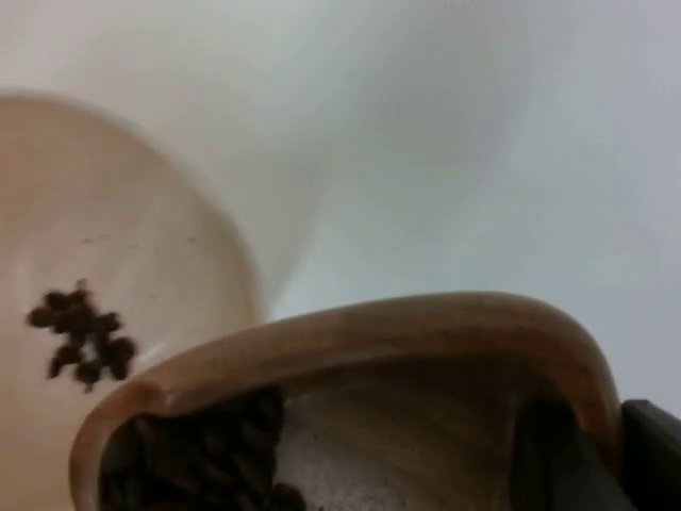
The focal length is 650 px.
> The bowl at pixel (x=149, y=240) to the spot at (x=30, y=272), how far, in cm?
5.5 centimeters
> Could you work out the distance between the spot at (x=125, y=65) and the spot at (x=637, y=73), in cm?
22.5 centimeters
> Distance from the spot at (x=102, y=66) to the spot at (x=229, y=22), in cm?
5.9 centimeters
